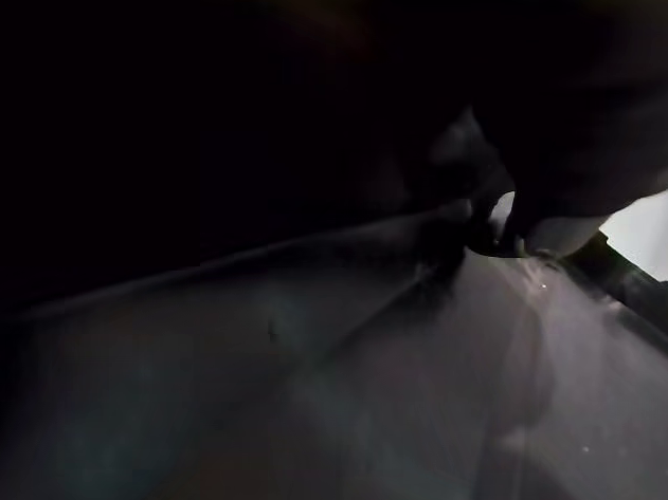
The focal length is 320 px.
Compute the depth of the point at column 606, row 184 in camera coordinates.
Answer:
Approximately 8.0 cm
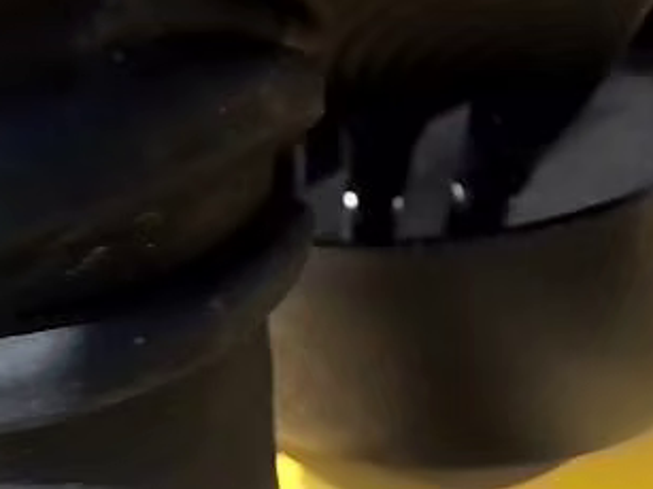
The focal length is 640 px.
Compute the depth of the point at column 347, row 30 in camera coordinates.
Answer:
Approximately 8.9 cm
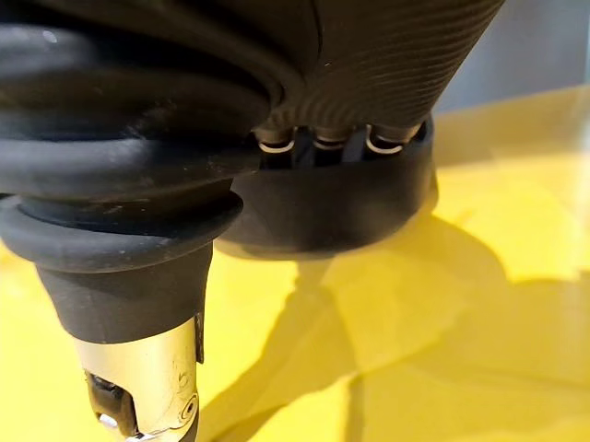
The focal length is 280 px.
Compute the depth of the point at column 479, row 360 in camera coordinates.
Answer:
Approximately 9.3 cm
